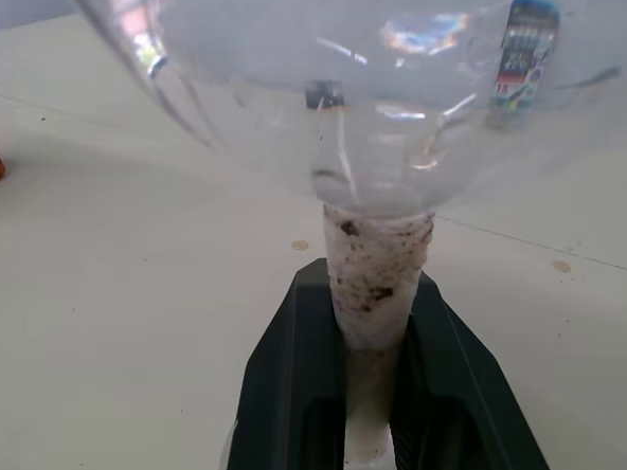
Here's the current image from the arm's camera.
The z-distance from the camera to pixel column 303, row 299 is 71 millimetres.
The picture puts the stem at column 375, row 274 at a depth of 59 millimetres.
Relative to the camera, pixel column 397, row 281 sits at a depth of 59 millimetres.
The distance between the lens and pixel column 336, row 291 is 63 millimetres.
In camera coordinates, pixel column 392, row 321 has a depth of 63 millimetres.
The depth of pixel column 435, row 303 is 73 millimetres.
